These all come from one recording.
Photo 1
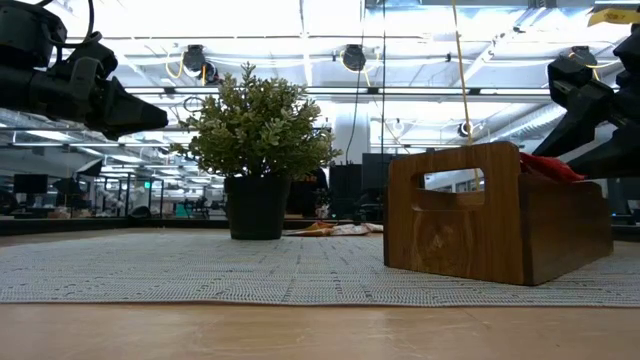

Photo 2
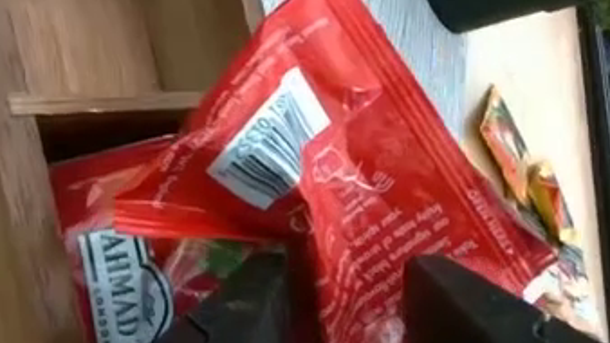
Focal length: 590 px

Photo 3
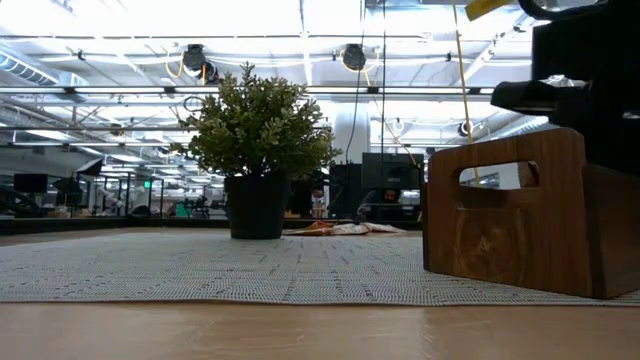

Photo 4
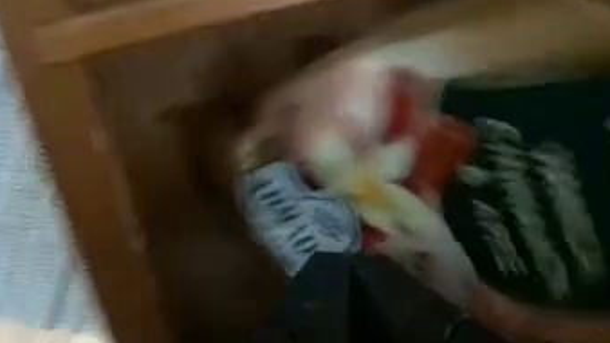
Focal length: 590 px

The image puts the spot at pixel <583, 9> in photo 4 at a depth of 8.4cm.
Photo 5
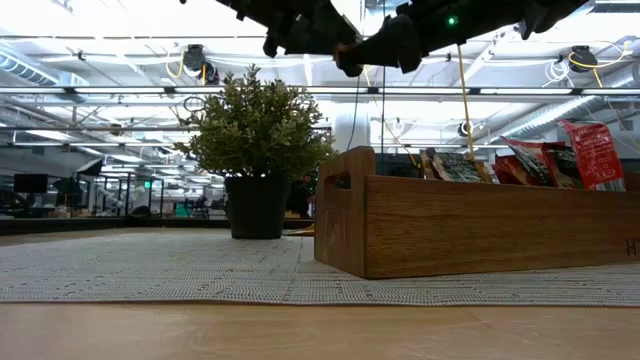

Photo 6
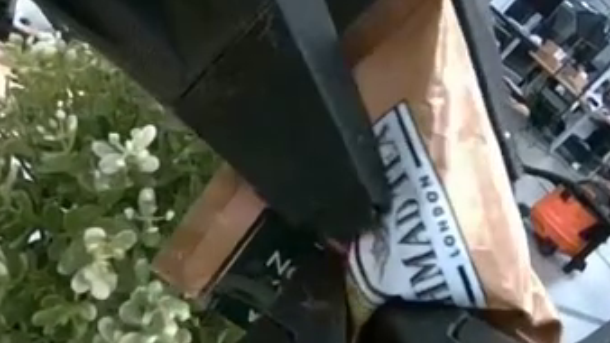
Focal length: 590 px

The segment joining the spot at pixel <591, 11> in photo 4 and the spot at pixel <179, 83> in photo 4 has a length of 6.7cm.
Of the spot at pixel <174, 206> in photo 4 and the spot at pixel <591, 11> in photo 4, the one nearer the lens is the spot at pixel <591, 11> in photo 4.
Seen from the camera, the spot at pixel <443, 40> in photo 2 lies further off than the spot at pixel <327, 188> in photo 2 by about 27.1cm.
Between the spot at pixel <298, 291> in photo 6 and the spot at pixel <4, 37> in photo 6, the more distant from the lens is the spot at pixel <4, 37> in photo 6.
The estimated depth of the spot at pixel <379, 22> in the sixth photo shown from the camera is 10.2cm.
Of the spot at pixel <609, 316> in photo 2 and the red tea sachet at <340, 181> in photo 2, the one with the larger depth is the spot at pixel <609, 316> in photo 2.
